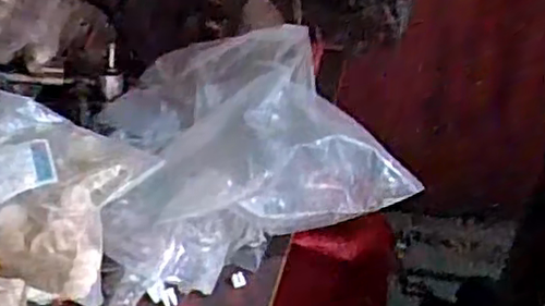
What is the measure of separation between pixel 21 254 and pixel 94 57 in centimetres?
24.8

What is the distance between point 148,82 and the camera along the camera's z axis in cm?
67.7

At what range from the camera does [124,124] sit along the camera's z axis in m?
0.674

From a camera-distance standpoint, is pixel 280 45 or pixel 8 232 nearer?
pixel 8 232

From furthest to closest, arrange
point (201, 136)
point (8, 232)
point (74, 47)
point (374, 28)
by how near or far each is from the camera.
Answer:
1. point (374, 28)
2. point (74, 47)
3. point (201, 136)
4. point (8, 232)

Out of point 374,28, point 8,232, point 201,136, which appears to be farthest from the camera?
point 374,28

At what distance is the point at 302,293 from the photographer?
1.205 metres

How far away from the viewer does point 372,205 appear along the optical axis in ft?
2.031

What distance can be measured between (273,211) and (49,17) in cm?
26.8

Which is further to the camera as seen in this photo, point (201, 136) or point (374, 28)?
point (374, 28)

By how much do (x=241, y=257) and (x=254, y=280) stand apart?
3.2cm

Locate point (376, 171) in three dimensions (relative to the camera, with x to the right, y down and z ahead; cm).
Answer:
(8.6, 1.5, 61.6)

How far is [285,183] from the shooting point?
1.955ft

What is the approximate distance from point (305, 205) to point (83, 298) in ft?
0.645

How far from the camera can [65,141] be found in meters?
0.621

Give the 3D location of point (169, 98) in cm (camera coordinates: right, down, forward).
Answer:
(-9.3, -4.9, 66.9)

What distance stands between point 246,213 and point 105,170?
121mm

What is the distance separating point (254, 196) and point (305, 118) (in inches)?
3.80

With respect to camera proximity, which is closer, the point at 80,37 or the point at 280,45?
the point at 280,45

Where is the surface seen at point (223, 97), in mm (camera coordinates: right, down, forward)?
(-43, -49, 653)

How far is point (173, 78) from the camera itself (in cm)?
66.9

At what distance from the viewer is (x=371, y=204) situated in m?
0.619

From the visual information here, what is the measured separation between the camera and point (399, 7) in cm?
89.7
